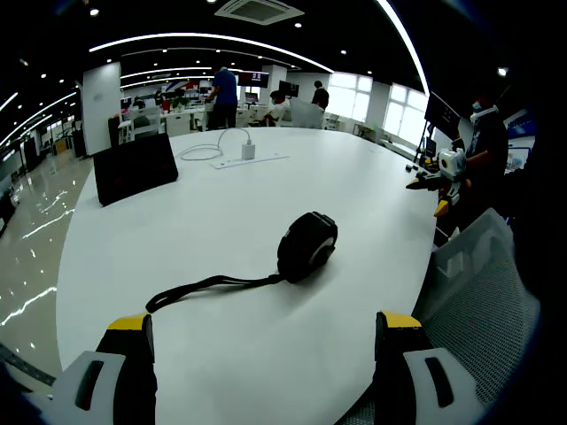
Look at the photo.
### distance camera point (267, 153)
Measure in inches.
27.1 in.

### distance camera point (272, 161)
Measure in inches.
24.4 in.

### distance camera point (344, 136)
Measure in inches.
56.3 in.

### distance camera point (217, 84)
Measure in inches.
92.7 in.

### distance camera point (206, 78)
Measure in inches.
193.0 in.

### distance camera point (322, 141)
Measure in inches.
41.7 in.

